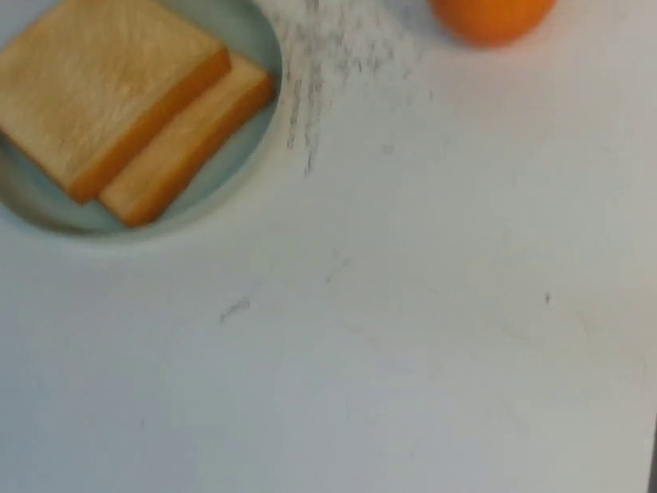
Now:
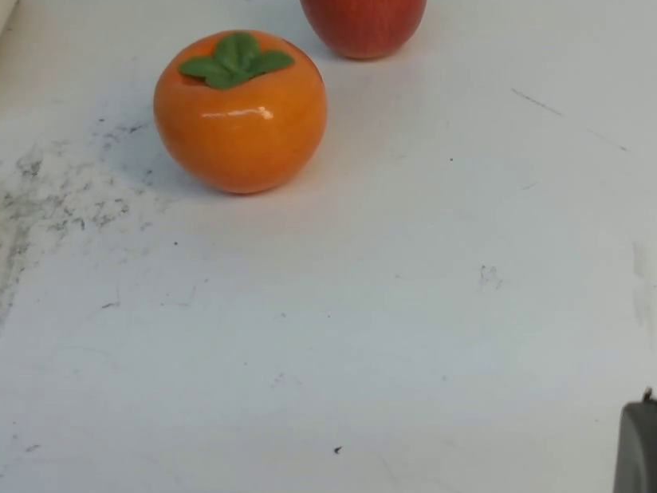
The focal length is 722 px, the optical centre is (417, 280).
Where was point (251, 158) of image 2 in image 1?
[500, 31]
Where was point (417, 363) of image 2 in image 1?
[612, 230]
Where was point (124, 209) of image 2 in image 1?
[390, 53]
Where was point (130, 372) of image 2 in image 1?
[404, 206]
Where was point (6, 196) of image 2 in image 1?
[298, 28]
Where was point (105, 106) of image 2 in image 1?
out of view
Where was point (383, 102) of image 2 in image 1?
out of view
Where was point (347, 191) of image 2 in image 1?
[572, 55]
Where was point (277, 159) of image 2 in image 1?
[521, 31]
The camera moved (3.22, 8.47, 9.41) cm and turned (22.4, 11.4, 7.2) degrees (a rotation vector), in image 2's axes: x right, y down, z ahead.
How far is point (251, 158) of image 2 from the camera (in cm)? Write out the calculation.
In image 1: (500, 31)
Lens distortion: small
Without the rotation = (500, 31) rotated by (-22.4, -11.4, -7.2) degrees = (341, 324)
Shift in y = 324 - 158 = 166 px
Pixels from centre = 324 - 280 = 44 px
Depth = (focal length · move down - pixels from centre · move ahead) / shift = (722 · 8.47 - 44 · 9.41) / 166 = (6115.34 - 414.04) / 166 = 5701.3 / 166 = 34.3 cm
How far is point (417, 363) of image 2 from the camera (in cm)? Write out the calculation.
In image 1: (612, 230)
Lens distortion: small
Without the rotation = (612, 230) rotated by (-22.4, -11.4, -7.2) degrees = (478, 502)
Shift in y = 502 - 363 = 139 px
Pixels from centre = 502 - 280 = 222 px
Depth = (focal length · move down - pixels from centre · move ahead) / shift = (722 · 8.47 - 222 · 9.41) / 139 = (6115.34 - 2089.02) / 139 = 4026.32 / 139 = 29.0 cm
